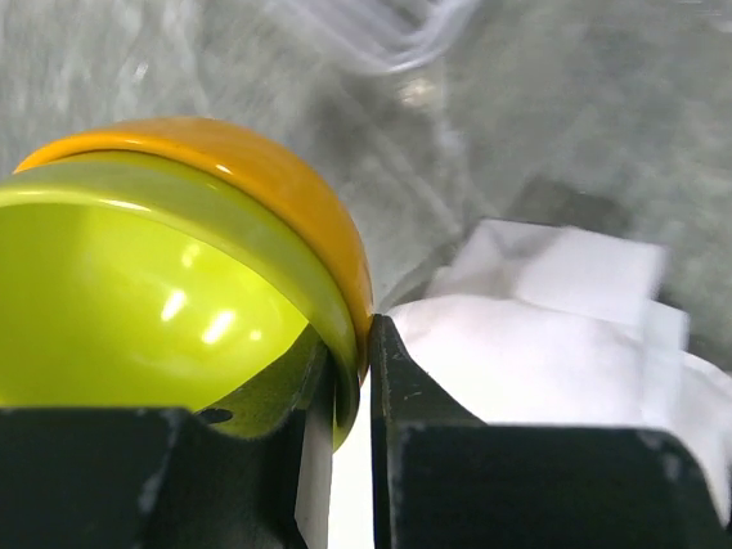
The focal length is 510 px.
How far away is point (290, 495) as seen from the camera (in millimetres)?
70

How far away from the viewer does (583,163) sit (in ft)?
0.838

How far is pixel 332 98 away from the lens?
271 mm

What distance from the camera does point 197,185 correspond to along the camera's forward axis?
10.3 cm

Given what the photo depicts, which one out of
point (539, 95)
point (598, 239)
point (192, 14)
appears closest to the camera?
point (598, 239)

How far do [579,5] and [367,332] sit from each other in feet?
0.656

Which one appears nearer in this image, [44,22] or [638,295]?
[638,295]

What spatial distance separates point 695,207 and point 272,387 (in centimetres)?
25.1

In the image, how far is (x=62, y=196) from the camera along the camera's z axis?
0.096 metres

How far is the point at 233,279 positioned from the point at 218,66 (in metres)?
0.167

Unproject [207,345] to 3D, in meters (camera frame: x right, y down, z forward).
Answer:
(-0.053, 0.024, 0.171)

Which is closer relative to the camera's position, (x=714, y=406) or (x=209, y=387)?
(x=209, y=387)

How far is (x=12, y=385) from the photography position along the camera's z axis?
14.6cm

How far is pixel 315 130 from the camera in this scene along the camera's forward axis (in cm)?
27.9

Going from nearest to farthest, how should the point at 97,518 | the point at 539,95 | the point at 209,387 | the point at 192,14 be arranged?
the point at 97,518 → the point at 209,387 → the point at 539,95 → the point at 192,14

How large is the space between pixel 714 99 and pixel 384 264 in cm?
18.6

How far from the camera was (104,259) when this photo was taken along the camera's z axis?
0.158 meters

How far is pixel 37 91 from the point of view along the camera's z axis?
0.308 metres

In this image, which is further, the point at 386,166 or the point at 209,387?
the point at 386,166

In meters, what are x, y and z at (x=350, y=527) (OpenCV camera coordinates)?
(-0.010, 0.163, 0.326)

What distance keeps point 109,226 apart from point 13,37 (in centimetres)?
23.4

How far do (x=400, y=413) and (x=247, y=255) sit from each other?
43mm

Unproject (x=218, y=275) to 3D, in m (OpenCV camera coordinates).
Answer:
(-0.048, 0.000, 0.166)
